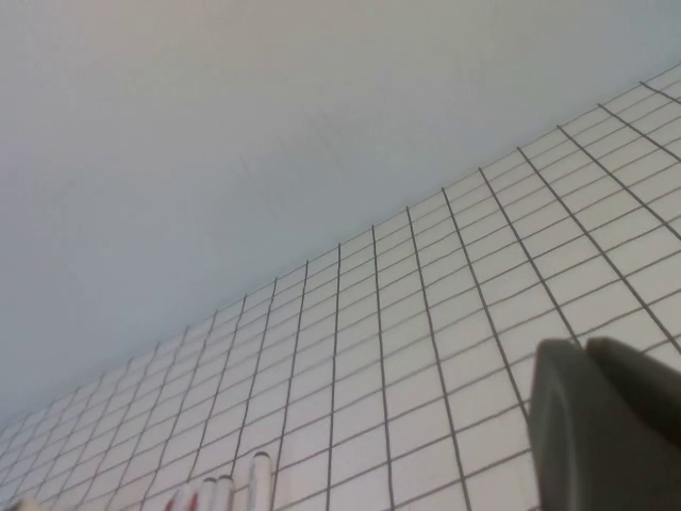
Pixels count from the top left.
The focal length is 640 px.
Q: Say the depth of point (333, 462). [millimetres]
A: 467 millimetres.
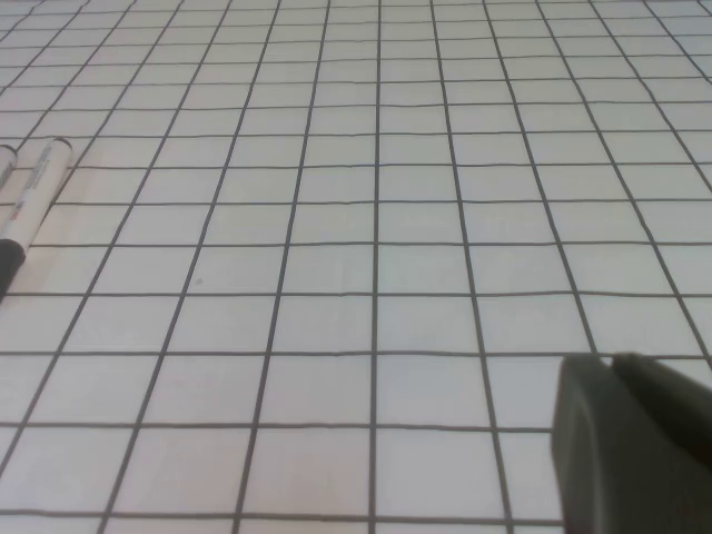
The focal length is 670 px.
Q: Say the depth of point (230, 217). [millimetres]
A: 386 millimetres.
